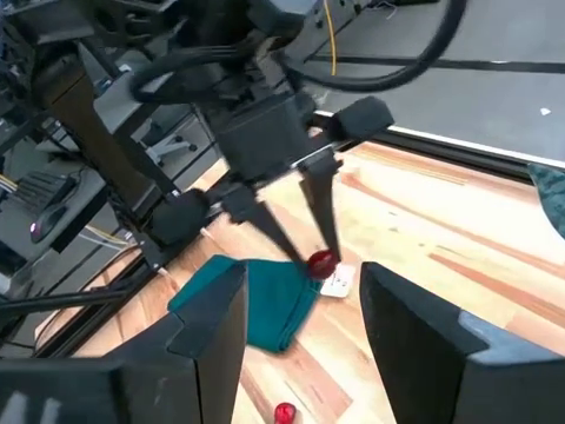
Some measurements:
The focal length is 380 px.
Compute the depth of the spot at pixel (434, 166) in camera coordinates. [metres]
~0.552 m
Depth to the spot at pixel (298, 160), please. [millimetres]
~239 mm
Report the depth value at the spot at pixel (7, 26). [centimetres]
~36.1 cm
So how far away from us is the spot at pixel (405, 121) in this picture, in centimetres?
~208.9 cm
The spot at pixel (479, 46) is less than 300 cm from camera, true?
Yes
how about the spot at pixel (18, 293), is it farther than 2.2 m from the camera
Yes
